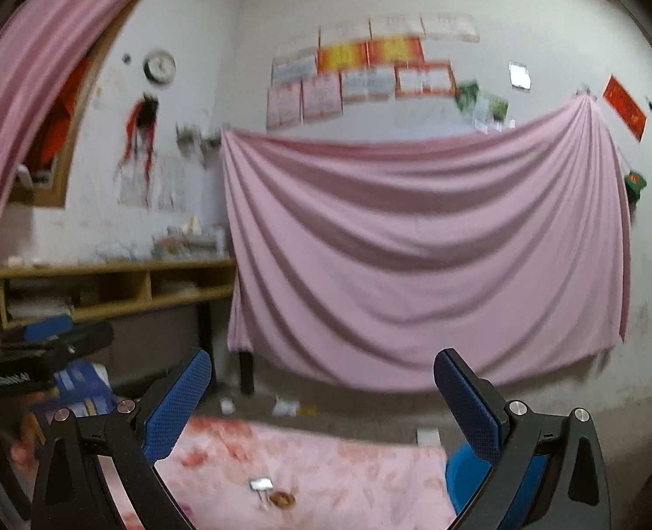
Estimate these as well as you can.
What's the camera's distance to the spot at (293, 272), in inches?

Roughly 41.1 inches.

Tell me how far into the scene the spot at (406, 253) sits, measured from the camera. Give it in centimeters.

Looks like 94.0 centimeters.

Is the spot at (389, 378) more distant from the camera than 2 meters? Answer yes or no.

no

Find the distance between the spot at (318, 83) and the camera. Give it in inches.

Approximately 43.6 inches.

